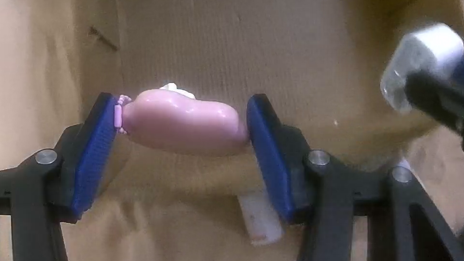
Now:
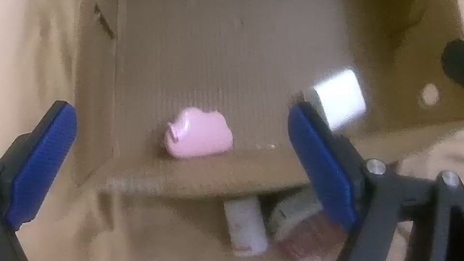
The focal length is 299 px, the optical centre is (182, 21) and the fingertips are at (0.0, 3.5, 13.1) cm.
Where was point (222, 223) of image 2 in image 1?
[238, 216]
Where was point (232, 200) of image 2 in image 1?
[245, 193]
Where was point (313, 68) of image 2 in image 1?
[313, 55]
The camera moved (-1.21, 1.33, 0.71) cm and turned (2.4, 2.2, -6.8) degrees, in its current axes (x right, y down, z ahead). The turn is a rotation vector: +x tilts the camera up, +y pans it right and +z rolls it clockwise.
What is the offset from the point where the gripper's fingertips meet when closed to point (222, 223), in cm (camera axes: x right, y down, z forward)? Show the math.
In image 1: (238, 216)
Lens distortion: large, but it has little effect on this depth
Without the rotation = (238, 216) rotated by (-2.4, -2.2, 6.8) degrees = (203, 238)
Parallax in x = 203 - 222 = -19 px
Pixels from centre = 203 - 182 = 21 px
Depth = (focal length · move right - pixels from centre · move ahead) / parallax = (299 · (-1.21) - 21 · 0.71) / (-19) = (-361.79 - 14.91) / (-19) = -376.7 / (-19) = 19.8 cm
Right of the camera ≈ 3.2 cm
Down from the camera ≈ 16.2 cm
From the fingertips = (right, down, depth) - fingertips = (3.2, 16.2, 19.8) - (0.0, 3.5, 13.1) = (3.2, 12.7, 6.7) cm
Is that point where the fingertips would close? no
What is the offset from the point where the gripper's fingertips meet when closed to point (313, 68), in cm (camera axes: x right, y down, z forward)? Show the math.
In image 1: (313, 55)
Lens distortion: large, but it has little effect on this depth
Without the rotation = (313, 55) rotated by (-2.4, -2.2, 6.8) degrees = (295, 82)
Parallax in x = 295 - 313 = -18 px
Pixels from centre = 295 - 182 = 113 px
Depth = (focal length · move right - pixels from centre · move ahead) / parallax = (299 · (-1.21) - 113 · 0.71) / (-18) = (-361.79 - 80.23) / (-18) = -442.02 / (-18) = 24.6 cm
Right of the camera ≈ 11.7 cm
Down from the camera ≈ 4.3 cm
From the fingertips = (right, down, depth) - fingertips = (11.7, 4.3, 24.6) - (0.0, 3.5, 13.1) = (11.7, 0.8, 11.5) cm
Is that point where the fingertips would close? no
